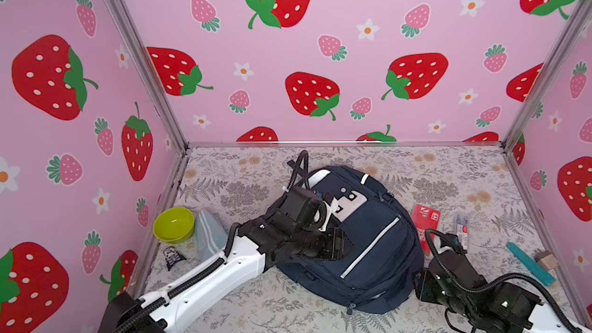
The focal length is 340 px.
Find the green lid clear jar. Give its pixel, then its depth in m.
(182, 223), 0.995 m
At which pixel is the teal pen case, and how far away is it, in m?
(519, 253), 0.969 m
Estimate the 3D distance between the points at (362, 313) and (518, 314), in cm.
40.6
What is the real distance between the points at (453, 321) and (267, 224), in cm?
56.1
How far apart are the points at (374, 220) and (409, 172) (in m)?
0.299
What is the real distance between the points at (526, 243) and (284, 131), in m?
0.854
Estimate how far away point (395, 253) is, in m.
0.886
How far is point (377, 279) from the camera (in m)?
0.860
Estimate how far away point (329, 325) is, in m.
0.846
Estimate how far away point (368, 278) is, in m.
0.847
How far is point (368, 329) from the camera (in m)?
0.840
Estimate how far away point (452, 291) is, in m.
0.610
